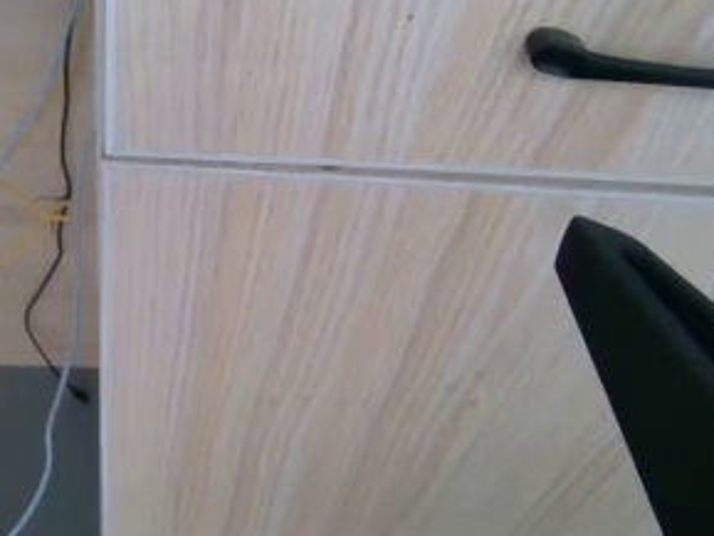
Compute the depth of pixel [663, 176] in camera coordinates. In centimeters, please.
39.6 centimeters
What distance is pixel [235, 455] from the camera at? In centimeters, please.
54.1 centimeters
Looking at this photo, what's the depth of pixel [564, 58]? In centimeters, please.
31.8 centimeters
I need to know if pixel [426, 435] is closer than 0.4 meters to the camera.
no
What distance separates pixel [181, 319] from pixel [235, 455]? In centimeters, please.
14.8 centimeters
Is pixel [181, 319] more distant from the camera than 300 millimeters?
yes
